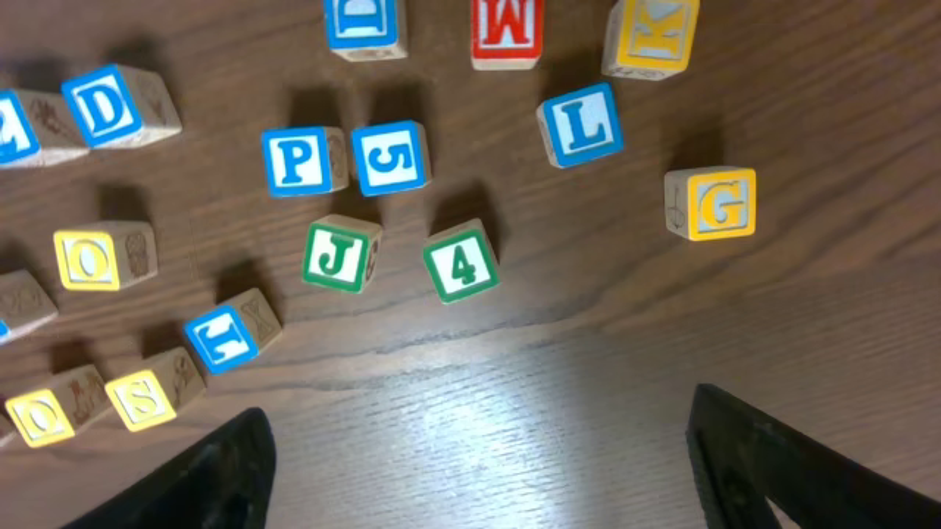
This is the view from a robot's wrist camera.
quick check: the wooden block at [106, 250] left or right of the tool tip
left
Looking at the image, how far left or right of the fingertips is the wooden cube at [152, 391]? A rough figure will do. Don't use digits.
seventeen centimetres left
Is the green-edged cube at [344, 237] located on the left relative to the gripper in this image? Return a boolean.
true
